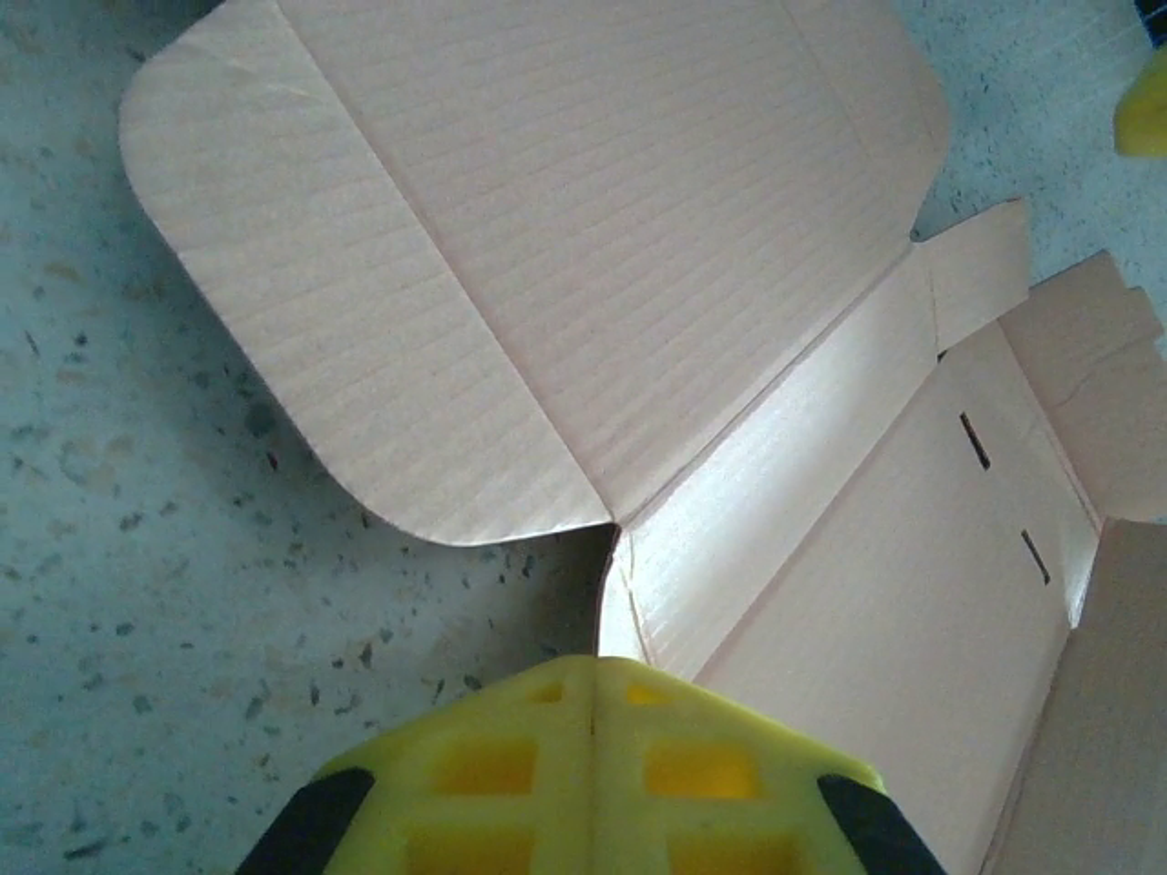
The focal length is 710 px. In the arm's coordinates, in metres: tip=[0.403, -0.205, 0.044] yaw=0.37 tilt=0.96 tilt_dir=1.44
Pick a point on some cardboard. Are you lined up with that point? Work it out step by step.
Cardboard: at (560, 265)
Going straight down, the gripper lands at: (486, 692)
Gap right in the picture ~ -0.001 m
Gap up in the picture ~ 0.070 m
Picture right, in the arm's axes = (cos(yaw), sin(yaw)) = (cos(0.37), sin(0.37)) = (0.932, 0.362)
Picture up, in the arm's axes = (-sin(yaw), cos(yaw)) = (-0.362, 0.932)
Move = gap right * picture right + gap up * picture up = -0.001 * (0.932, 0.362) + 0.070 * (-0.362, 0.932) = (-0.026, 0.065) m
Goal = tip + move = (0.403, -0.205) + (-0.026, 0.065) = (0.377, -0.140) m
Length of the move = sqrt((-0.026)**2 + 0.065**2) = 0.070 m
Lined up (within 0.02 m)? 0.070 >= 0.02, so no
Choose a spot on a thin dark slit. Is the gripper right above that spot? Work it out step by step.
Thin dark slit: at (1027, 538)
Going straight down, the gripper lands at: (486, 692)
Gap right in the picture ~ 0.193 m
Gap up in the picture ~ 0.046 m
Picture right, in the arm's axes = (cos(yaw), sin(yaw)) = (cos(0.37), sin(0.37)) = (0.932, 0.362)
Picture up, in the arm's axes = (-sin(yaw), cos(yaw)) = (-0.362, 0.932)
Move = gap right * picture right + gap up * picture up = 0.193 * (0.932, 0.362) + 0.046 * (-0.362, 0.932) = (0.163, 0.113) m
Goal = tip + move = (0.403, -0.205) + (0.163, 0.113) = (0.566, -0.092) m
Length of the move = sqrt(0.163**2 + 0.113**2) = 0.198 m
Lined up (within 0.02 m)? 0.198 >= 0.02, so no
